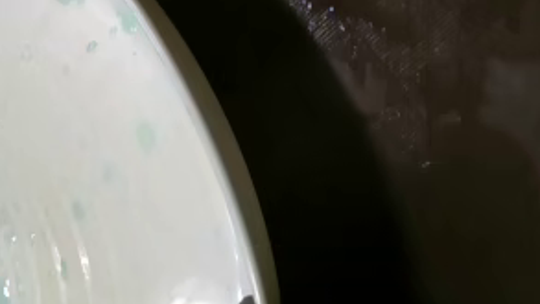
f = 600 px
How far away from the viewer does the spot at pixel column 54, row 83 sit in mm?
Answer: 106
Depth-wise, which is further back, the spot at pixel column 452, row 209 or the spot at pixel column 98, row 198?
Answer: spot at pixel column 98, row 198
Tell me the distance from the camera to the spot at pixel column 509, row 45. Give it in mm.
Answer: 77
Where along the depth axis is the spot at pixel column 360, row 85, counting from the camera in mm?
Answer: 87
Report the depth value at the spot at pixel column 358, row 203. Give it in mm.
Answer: 91
